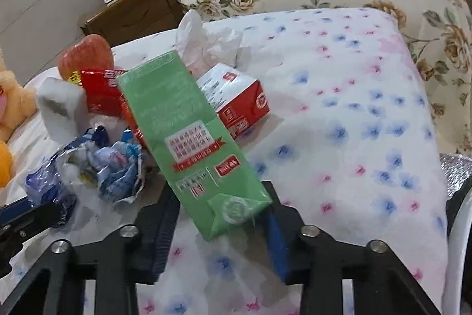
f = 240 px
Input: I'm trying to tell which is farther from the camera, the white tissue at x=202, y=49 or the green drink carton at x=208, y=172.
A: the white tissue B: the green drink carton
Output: A
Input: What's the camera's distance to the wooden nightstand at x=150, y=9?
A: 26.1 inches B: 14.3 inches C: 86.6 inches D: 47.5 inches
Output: D
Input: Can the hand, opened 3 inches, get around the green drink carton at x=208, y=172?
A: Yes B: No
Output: A
